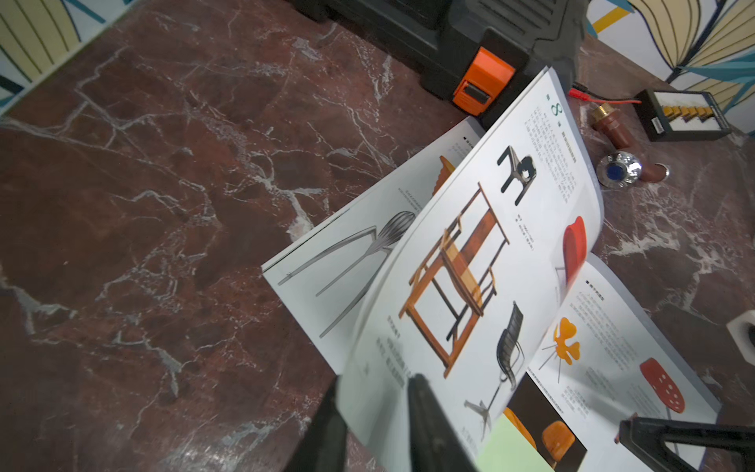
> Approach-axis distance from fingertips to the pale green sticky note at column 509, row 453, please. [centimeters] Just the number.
4.8
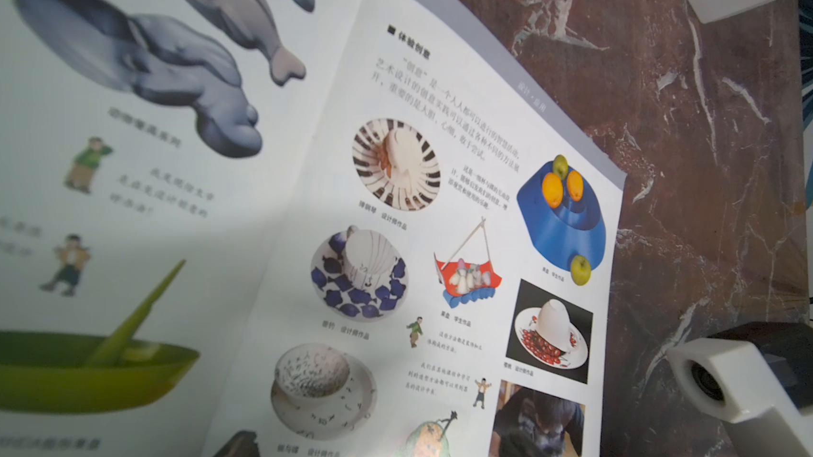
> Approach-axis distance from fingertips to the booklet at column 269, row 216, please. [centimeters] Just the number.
3.7
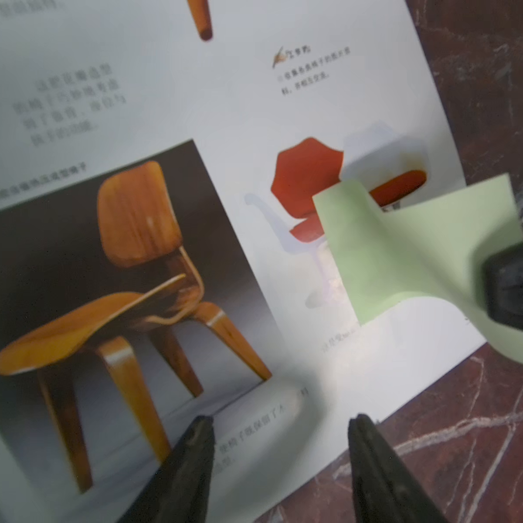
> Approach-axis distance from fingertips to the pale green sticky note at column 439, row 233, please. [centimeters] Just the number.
1.4
